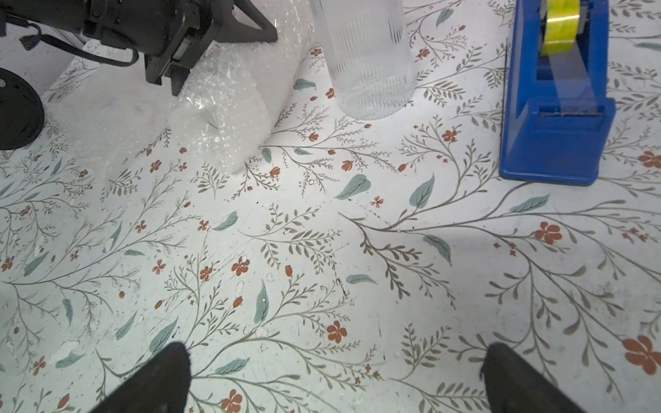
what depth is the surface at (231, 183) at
33.2 cm

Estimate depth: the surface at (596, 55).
19.8 cm

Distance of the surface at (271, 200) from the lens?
30.5 cm

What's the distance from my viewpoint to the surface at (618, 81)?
24.5 cm

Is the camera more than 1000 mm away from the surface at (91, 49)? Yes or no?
No

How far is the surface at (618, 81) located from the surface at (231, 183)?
36.7 cm

